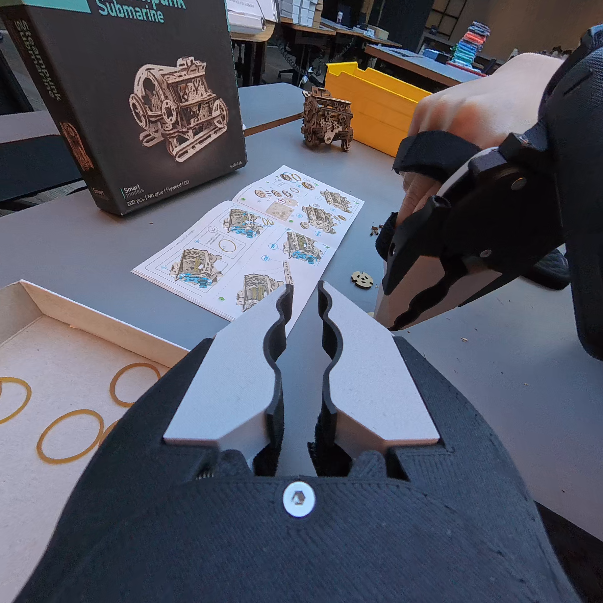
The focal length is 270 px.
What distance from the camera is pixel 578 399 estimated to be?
0.840ft

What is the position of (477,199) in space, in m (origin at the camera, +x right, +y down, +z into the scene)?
(0.081, -0.047, 0.125)

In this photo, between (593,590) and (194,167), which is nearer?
(593,590)

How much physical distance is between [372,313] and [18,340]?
0.867ft

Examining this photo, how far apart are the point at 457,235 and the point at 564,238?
4.7 centimetres

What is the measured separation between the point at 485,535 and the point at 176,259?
266mm

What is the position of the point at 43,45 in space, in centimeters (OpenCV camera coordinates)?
(-16.8, -16.6, 18.7)

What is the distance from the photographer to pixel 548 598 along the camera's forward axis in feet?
0.130

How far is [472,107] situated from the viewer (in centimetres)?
14.7

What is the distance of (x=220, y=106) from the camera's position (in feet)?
1.046

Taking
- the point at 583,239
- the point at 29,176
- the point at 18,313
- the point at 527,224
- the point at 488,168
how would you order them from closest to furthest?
the point at 583,239 < the point at 488,168 < the point at 527,224 < the point at 18,313 < the point at 29,176

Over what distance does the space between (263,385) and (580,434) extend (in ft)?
1.020

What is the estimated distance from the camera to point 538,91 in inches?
5.81

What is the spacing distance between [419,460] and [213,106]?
0.376 m

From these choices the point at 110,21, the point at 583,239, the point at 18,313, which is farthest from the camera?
the point at 110,21

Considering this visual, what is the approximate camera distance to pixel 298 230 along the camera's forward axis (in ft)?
1.086

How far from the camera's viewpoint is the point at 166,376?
8.1 centimetres

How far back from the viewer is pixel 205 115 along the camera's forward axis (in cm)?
30.5

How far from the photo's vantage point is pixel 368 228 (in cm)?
37.7

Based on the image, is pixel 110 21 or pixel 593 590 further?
pixel 110 21

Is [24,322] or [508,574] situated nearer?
[508,574]

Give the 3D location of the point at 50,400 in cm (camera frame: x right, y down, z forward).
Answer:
(-14.3, 5.7, 15.7)

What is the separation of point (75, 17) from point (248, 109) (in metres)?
0.436
